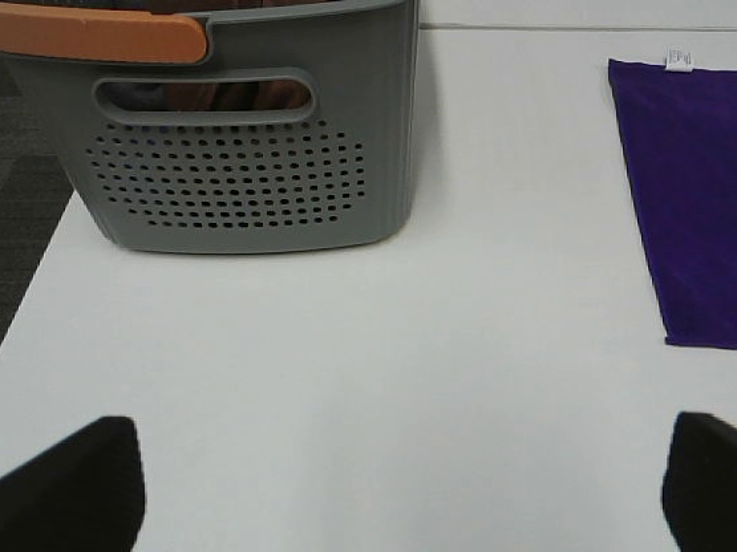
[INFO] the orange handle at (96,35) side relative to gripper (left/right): Left.
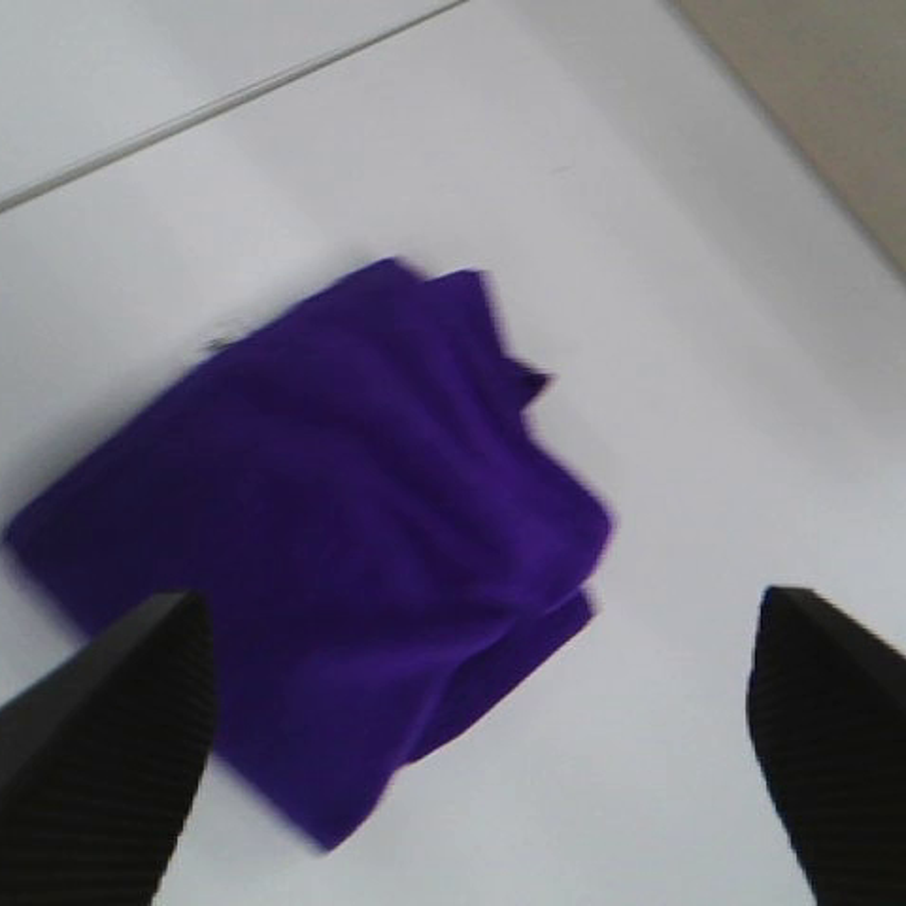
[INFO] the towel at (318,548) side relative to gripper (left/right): Left.
